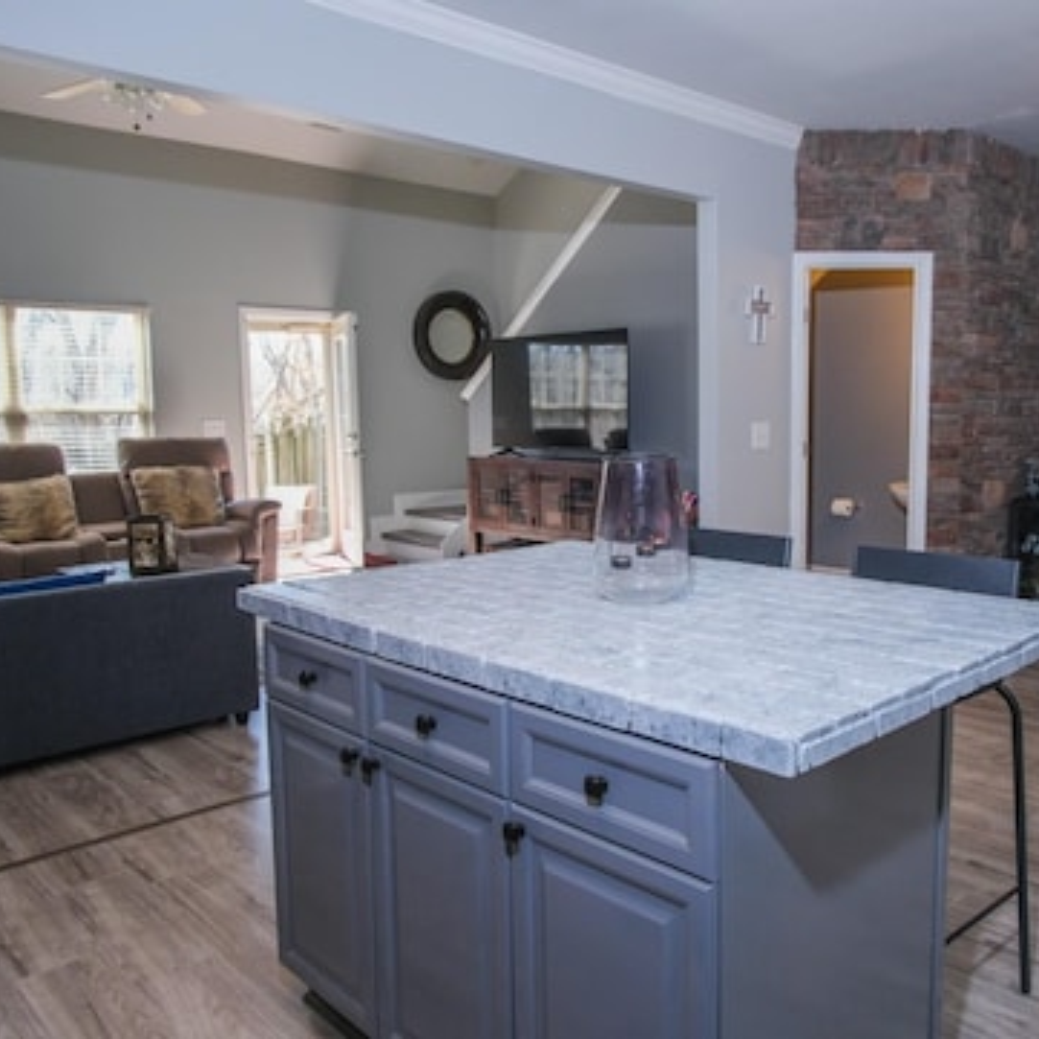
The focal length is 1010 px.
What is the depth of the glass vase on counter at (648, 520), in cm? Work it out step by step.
Opposite edges: (641, 453), (641, 604)
True size ≈ 30.0 cm
Size in pixels = 604 - 453 = 151 px
Depth = focal length × true size / size in pixels = 1010 × 30.0 / 151 = 200.7 cm
